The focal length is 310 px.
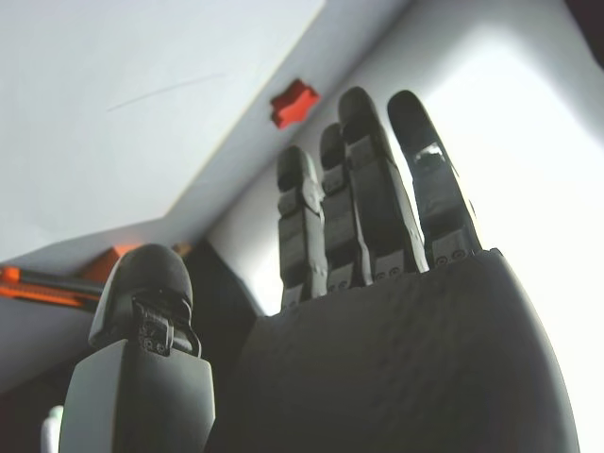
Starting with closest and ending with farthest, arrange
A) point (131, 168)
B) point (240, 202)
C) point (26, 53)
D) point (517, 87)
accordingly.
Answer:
1. point (26, 53)
2. point (131, 168)
3. point (517, 87)
4. point (240, 202)

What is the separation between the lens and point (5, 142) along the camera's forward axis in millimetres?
159

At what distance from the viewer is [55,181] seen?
0.207 metres

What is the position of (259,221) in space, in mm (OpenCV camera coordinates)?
(-102, -23, 513)

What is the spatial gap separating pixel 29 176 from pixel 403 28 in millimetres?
390

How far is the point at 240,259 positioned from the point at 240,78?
35.2 cm

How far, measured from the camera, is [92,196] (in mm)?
248

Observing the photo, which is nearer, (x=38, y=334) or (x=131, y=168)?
(x=131, y=168)

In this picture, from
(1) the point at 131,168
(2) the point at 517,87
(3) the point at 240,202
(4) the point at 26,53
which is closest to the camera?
(4) the point at 26,53

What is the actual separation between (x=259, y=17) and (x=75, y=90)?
4.85 inches

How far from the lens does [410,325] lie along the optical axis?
0.217 feet

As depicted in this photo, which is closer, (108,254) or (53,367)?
(108,254)

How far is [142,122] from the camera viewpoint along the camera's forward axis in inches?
8.50

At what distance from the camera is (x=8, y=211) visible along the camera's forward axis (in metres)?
0.200

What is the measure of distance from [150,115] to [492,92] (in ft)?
1.181

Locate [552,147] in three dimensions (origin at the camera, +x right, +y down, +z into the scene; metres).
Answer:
(0.274, -0.103, 0.357)

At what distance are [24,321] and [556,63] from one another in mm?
676

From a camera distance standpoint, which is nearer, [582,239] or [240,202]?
[582,239]

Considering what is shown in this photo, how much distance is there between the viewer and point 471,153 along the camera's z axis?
38.3cm

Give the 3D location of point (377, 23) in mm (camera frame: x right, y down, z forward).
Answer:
(64, -232, 333)

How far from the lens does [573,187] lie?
0.364 metres

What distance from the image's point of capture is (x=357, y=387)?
0.214 feet

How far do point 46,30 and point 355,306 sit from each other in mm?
175
